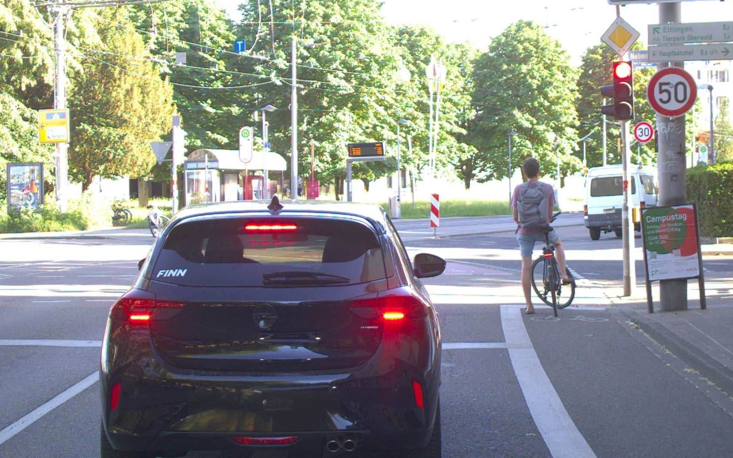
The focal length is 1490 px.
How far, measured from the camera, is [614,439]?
9.11 meters

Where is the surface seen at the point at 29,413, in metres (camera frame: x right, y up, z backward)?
(-2.27, -1.24, -10.03)

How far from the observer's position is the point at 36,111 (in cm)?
6110

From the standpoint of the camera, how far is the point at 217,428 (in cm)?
680

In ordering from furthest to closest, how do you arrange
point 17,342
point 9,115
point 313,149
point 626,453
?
point 313,149, point 9,115, point 17,342, point 626,453

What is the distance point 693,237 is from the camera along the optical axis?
38.2 m

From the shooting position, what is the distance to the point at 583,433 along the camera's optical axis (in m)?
9.30

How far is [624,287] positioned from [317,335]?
54.0 ft

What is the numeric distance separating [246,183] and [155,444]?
2214 inches

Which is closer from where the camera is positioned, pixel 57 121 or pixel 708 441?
pixel 708 441

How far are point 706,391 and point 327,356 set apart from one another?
5042 mm

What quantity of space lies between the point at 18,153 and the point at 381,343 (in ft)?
184

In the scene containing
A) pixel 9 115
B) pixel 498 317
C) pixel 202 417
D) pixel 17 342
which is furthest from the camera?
pixel 9 115

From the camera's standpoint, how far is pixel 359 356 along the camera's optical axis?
6.98m

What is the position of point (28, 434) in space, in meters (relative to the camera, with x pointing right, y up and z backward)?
(-2.08, -1.26, -9.16)

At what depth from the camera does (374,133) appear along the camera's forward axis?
7790 cm

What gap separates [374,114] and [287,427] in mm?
72712

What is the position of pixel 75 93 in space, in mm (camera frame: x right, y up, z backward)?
(-10906, 5061, -55605)

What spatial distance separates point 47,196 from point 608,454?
4945 cm

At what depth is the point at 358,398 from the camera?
22.8ft

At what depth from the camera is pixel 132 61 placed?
6358 cm

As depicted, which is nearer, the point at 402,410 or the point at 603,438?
the point at 402,410

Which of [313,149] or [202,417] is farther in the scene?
[313,149]
